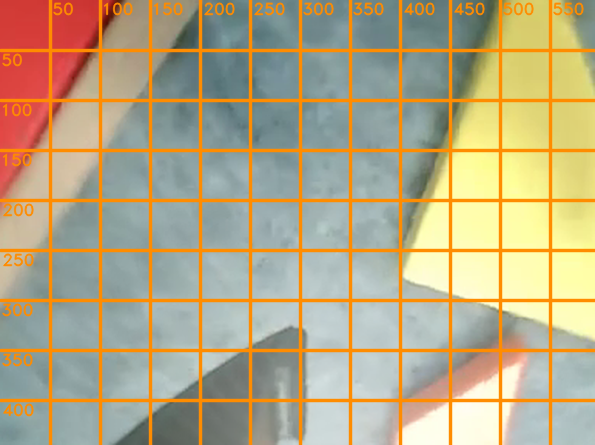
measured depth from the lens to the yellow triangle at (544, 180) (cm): 13.4
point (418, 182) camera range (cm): 14.4
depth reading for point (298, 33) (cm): 13.5
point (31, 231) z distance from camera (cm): 14.5
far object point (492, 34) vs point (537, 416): point (537, 416)
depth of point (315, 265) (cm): 15.2
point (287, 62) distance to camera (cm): 13.7
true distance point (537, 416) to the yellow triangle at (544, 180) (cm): 6.2
